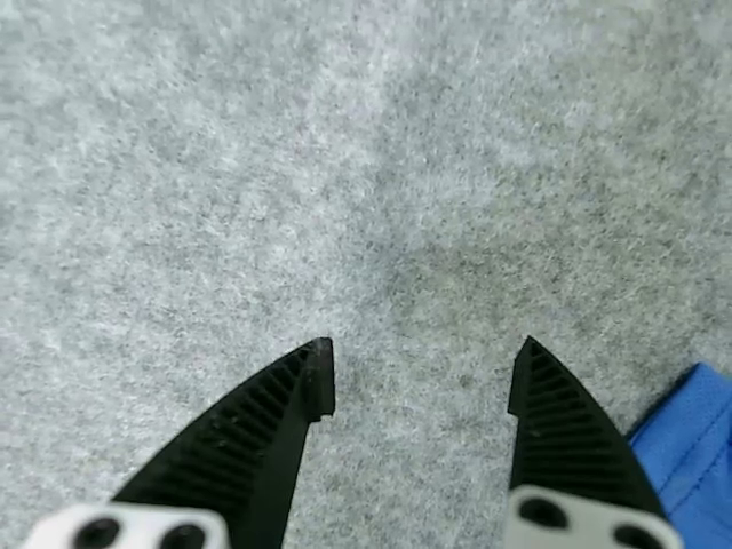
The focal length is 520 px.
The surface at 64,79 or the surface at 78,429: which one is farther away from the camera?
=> The surface at 78,429
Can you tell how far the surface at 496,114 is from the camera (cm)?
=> 13.8cm
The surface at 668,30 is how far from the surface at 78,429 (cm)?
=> 19.9cm
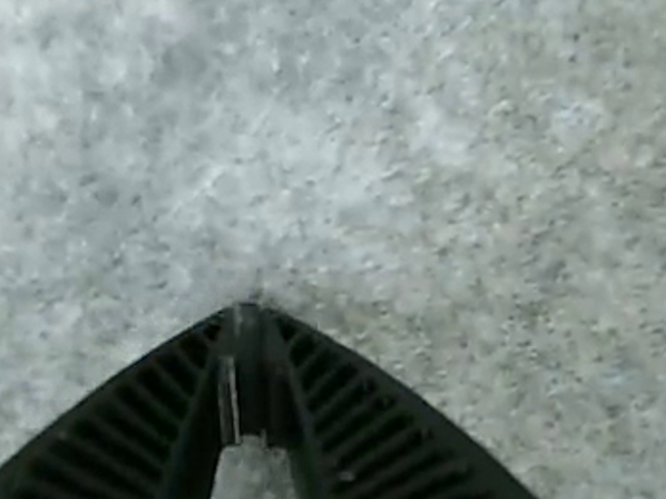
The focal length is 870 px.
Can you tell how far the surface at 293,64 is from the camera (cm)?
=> 10.8cm
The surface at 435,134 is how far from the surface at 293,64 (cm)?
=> 2.1cm
